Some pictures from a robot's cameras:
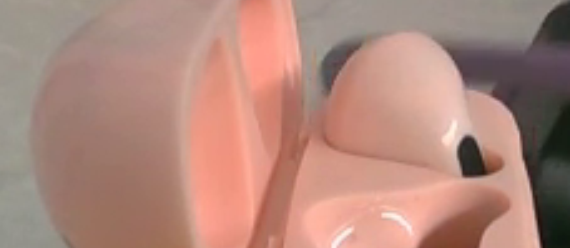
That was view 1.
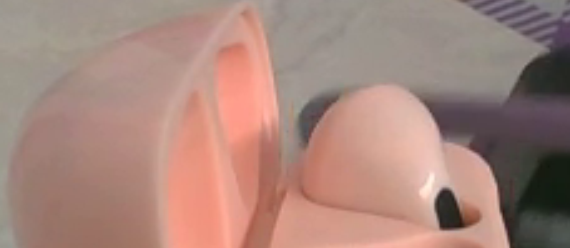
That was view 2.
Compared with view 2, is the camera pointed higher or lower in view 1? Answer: lower
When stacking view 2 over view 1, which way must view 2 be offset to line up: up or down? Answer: up
